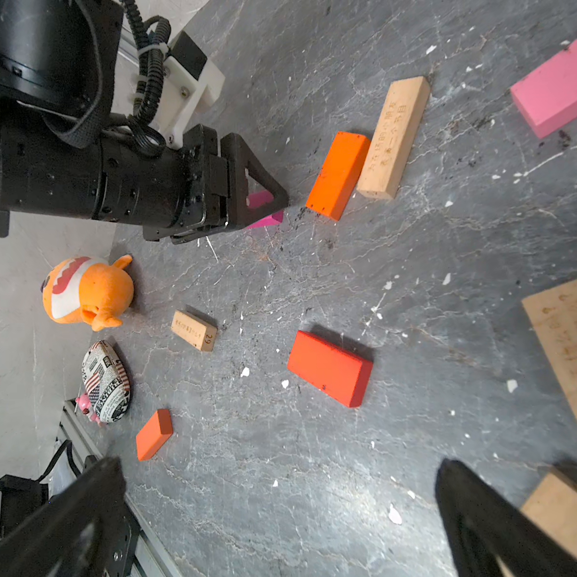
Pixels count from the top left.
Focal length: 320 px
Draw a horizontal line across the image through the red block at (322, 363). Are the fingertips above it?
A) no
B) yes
A
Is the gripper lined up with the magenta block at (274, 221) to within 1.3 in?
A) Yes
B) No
A
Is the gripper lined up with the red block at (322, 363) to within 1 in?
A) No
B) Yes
A
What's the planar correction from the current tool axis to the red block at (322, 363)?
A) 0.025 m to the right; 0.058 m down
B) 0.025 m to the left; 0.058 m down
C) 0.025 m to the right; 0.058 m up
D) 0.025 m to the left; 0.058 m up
A
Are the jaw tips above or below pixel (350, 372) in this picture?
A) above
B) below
B
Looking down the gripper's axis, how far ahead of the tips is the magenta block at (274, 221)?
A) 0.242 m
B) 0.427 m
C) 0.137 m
A
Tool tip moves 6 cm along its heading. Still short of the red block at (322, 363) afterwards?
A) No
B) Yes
B
